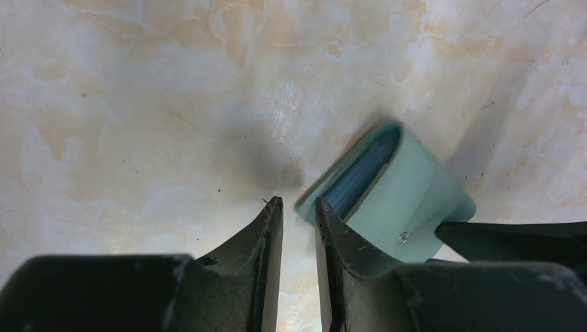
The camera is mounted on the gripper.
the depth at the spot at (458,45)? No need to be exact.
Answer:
0.16 meters, roughly.
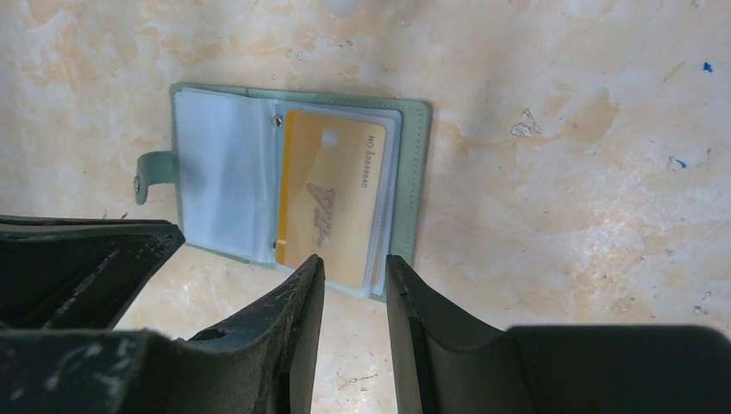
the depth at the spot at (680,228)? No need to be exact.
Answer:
0.15 meters, roughly.
